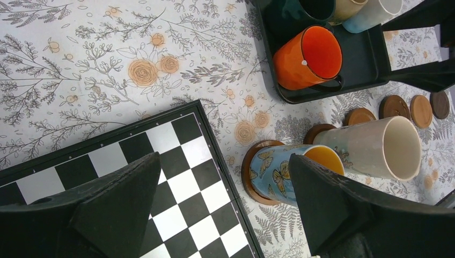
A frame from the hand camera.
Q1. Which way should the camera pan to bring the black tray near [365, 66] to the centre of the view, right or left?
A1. right

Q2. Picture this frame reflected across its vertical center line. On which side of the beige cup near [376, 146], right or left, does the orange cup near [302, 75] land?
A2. right

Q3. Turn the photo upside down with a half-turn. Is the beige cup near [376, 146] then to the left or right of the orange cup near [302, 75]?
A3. left

